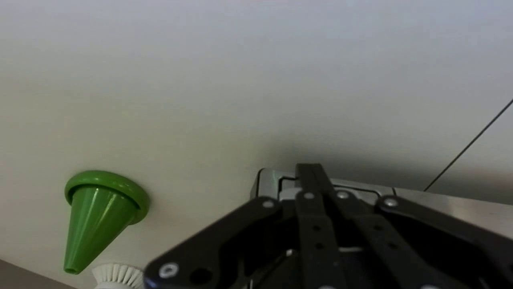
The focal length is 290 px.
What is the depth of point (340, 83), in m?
0.168
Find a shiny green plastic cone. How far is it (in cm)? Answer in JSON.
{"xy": [101, 213], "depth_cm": 24.3}
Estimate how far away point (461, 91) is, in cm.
16.5
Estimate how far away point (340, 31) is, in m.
0.147
